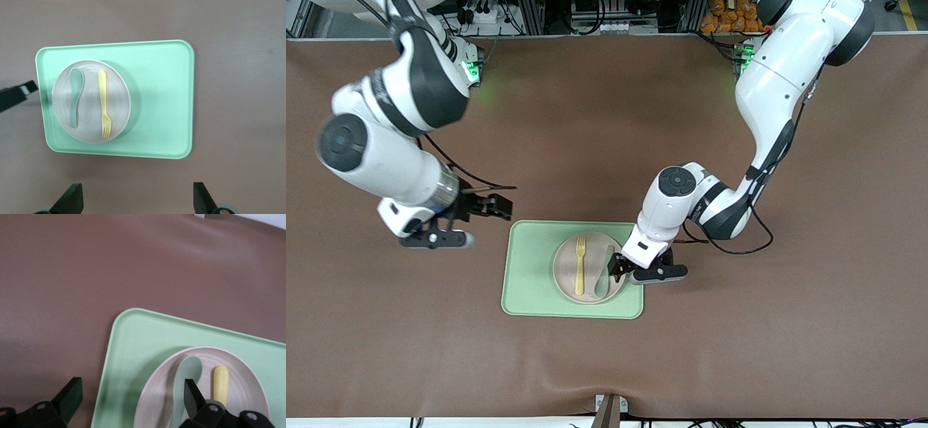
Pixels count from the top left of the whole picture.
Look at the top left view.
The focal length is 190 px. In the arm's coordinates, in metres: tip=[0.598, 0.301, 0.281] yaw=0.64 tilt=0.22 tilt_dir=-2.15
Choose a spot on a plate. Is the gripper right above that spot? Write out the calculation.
Plate: at (118, 104)
Going straight down, the gripper lands at: (170, 120)
Gap right in the image ≈ -0.123 m
Gap up in the image ≈ 0.036 m
Image right, in the arm's axes = (cos(yaw), sin(yaw)) = (cos(0.64), sin(0.64)) = (0.802, 0.597)
Image up, in the arm's axes = (-sin(yaw), cos(yaw)) = (-0.597, 0.802)
Move = gap right * image right + gap up * image up = -0.123 * (0.802, 0.597) + 0.036 * (-0.597, 0.802) = (-0.120, -0.045) m
Goal = tip + move = (0.598, 0.301) + (-0.120, -0.045) = (0.478, 0.256) m
Length of the move = sqrt((-0.120)^2 + (-0.045)^2) = 0.128 m
Lined up (within 0.02 m)? 0.128 >= 0.02, so no
